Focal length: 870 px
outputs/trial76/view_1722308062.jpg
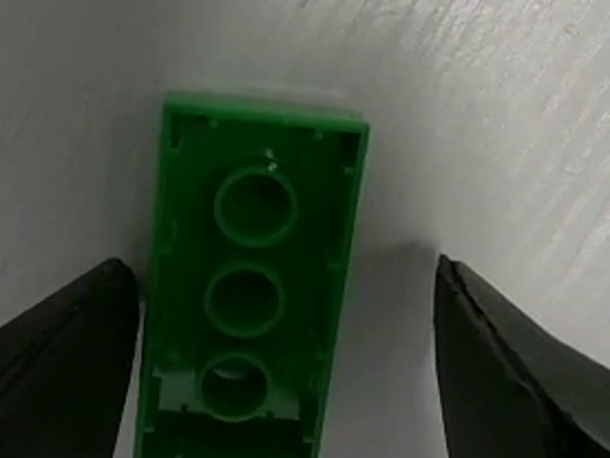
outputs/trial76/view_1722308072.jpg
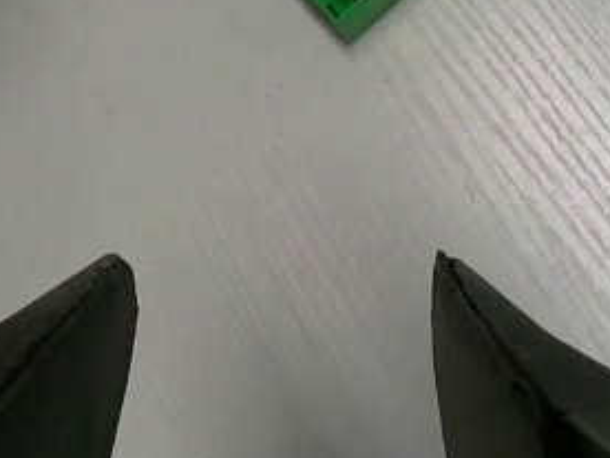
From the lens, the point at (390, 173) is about two hundred seventy-eight millimetres away.
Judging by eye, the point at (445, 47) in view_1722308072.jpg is two hundred seventy-six millimetres from the camera.
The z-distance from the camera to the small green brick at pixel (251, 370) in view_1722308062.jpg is one hundred forty-five millimetres.
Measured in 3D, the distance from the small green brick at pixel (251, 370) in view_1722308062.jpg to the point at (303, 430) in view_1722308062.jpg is fifteen millimetres.
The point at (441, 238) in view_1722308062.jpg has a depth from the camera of one hundred fifty-three millimetres.
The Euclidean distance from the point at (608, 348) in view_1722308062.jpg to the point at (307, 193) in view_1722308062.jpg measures sixty-nine millimetres.
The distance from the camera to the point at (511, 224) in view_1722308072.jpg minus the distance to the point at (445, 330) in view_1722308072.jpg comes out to one hundred thirty millimetres.
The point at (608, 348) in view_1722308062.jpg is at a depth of one hundred sixty-three millimetres.
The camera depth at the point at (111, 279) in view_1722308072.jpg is one hundred thirty-three millimetres.
